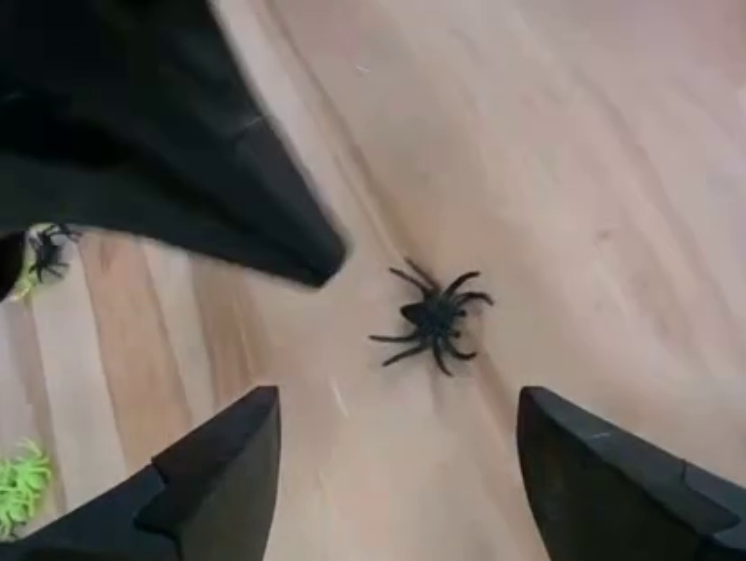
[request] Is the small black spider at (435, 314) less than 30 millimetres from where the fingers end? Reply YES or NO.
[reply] NO
